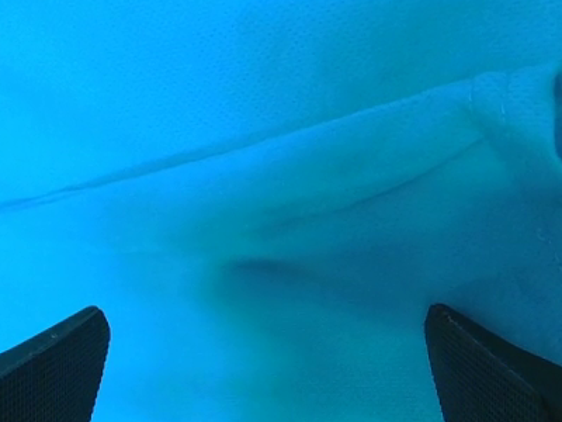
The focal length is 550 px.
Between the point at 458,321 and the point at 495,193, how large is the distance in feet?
0.107

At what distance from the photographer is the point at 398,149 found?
0.451 feet

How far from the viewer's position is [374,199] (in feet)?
0.480

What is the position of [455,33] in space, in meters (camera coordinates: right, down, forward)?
(0.040, -0.040, 0.127)

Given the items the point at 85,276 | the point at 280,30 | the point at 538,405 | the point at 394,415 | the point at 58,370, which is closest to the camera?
the point at 538,405

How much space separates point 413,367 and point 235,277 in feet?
0.196

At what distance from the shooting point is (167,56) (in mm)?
156

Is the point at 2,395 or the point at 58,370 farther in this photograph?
the point at 58,370

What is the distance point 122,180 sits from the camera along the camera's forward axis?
0.173 metres

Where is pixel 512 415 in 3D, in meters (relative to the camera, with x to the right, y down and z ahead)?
(0.039, 0.035, 0.091)

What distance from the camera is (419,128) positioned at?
13.4cm

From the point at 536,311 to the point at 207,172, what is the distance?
9.7 centimetres

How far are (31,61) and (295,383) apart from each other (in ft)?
0.428

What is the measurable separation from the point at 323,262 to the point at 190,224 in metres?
0.043

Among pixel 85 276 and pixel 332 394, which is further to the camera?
pixel 85 276

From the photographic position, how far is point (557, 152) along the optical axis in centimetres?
12.5

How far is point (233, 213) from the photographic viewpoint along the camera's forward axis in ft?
0.532

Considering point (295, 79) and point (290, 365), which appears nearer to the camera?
point (295, 79)

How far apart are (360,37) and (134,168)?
0.079 m

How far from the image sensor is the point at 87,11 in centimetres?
16.1

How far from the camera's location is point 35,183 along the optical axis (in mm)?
188

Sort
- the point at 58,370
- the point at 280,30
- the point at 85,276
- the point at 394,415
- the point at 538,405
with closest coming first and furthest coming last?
the point at 538,405 → the point at 58,370 → the point at 280,30 → the point at 394,415 → the point at 85,276

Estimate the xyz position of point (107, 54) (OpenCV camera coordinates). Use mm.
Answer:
(-50, -45, 163)
